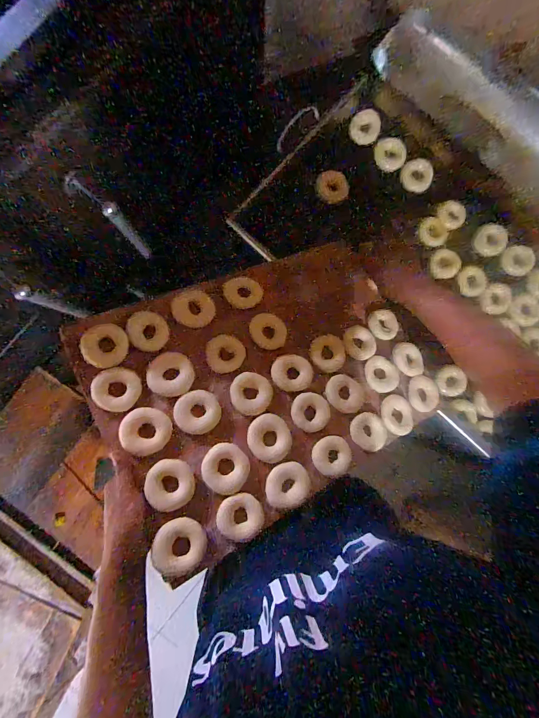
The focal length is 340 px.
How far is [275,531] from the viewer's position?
0.508m

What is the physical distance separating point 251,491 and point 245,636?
7.38 inches

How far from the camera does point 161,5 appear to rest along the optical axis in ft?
1.751

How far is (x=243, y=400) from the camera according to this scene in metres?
0.564

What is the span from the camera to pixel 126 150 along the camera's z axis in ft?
1.838

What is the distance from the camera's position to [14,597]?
0.759 m

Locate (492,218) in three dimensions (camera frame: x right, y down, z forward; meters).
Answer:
(0.524, -0.331, 0.793)

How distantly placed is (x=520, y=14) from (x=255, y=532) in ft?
3.288

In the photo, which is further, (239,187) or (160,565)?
(239,187)

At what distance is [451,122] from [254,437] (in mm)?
817

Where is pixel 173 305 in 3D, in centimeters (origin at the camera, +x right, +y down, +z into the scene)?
(-16.7, -9.3, 58.8)

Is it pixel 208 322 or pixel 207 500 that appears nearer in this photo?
pixel 207 500

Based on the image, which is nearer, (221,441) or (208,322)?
(221,441)

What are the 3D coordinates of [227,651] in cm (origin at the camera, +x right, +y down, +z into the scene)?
(-4.2, 28.7, 33.0)

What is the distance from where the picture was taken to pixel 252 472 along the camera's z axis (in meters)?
0.528

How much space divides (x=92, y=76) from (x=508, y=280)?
36.17 inches

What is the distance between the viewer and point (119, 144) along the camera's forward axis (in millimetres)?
554

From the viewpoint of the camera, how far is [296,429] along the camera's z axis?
1.878 feet

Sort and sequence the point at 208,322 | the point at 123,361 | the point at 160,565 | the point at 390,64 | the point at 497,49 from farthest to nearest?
the point at 390,64, the point at 497,49, the point at 208,322, the point at 123,361, the point at 160,565

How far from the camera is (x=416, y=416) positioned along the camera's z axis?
0.652 meters

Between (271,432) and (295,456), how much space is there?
0.179ft

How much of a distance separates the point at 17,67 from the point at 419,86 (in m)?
0.758

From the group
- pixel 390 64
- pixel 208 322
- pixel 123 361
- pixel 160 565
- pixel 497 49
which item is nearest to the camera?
pixel 160 565
